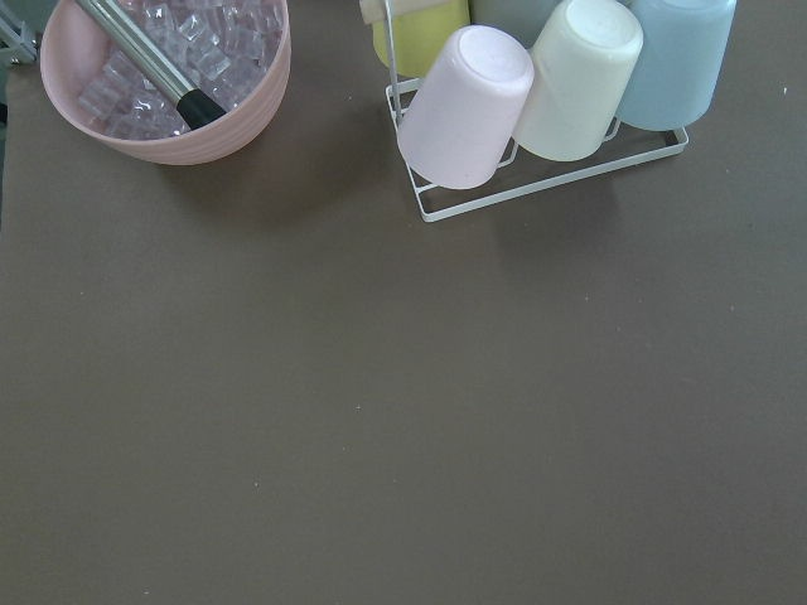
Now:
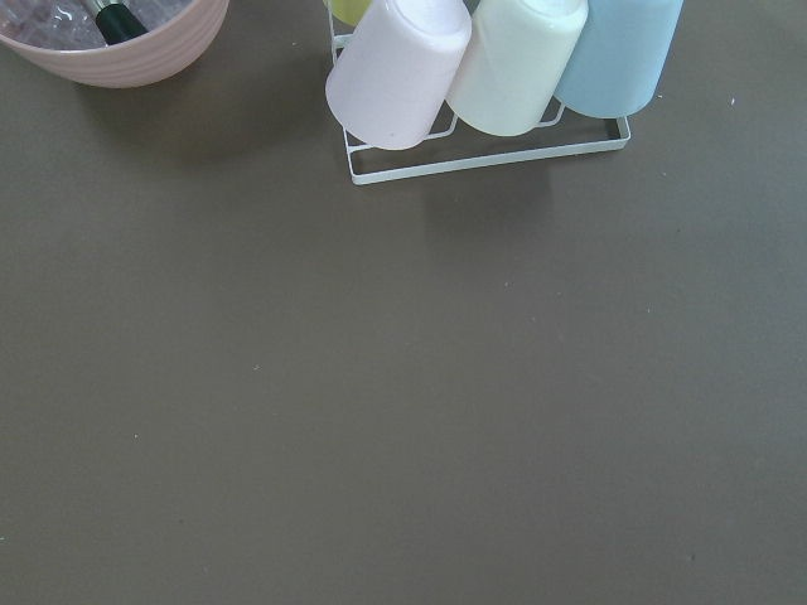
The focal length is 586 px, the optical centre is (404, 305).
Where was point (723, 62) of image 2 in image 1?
[769, 53]
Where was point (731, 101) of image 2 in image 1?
[784, 91]
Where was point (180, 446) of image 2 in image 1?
[299, 491]
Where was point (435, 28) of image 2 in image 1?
[501, 75]
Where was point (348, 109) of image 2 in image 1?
[422, 158]
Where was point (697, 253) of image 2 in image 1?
[773, 245]
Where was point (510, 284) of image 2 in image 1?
[589, 299]
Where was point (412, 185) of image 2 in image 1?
[481, 216]
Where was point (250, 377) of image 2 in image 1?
[354, 418]
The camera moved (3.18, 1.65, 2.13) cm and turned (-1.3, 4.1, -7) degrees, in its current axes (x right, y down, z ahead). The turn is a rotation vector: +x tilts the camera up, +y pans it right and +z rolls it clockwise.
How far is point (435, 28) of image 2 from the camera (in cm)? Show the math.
Same point in image 1: (501, 75)
Lens distortion: small
Without the rotation = (501, 75) rotated by (1.3, -4.1, 7) degrees = (487, 73)
Parallax in x = 487 - 435 = 52 px
Pixels from centre = 487 - 404 = 83 px
Depth = (focal length * move right - pixels from centre * move ahead) / parallax = (586 * 3.18 - 83 * 2.13) / 52 = (1863.48 - 176.79) / 52 = 1686.69 / 52 = 32.4 cm
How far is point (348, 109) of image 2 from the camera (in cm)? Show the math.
Same point in image 1: (422, 158)
Lens distortion: small
Without the rotation = (422, 158) rotated by (1.3, -4.1, 7) degrees = (399, 145)
Parallax in x = 399 - 348 = 51 px
Pixels from centre = 399 - 404 = -5 px
Depth = (focal length * move right - pixels from centre * move ahead) / parallax = (586 * 3.18 - (-5) * 2.13) / 51 = (1863.48 - (-10.65)) / 51 = 1874.13 / 51 = 36.7 cm
